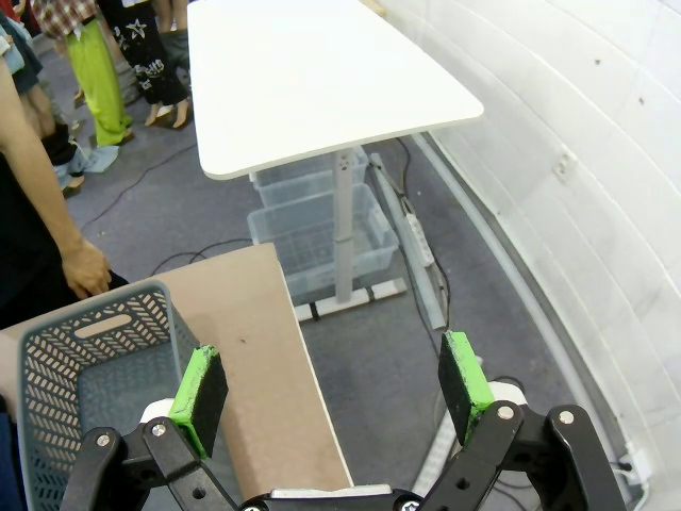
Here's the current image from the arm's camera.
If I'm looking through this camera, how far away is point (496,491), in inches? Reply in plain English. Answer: Point (496,491) is at a depth of 43.0 in.
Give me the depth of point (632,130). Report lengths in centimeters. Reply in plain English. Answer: The depth of point (632,130) is 78.6 cm.
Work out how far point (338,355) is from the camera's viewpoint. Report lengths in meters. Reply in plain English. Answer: From where the picture was taken, point (338,355) is about 1.391 m away.
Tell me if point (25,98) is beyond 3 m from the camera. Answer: No.
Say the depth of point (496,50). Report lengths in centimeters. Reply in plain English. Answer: In camera coordinates, point (496,50) has a depth of 121.3 cm.
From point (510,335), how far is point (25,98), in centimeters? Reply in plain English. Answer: Point (25,98) lies at a distance from point (510,335) of about 254.8 cm.
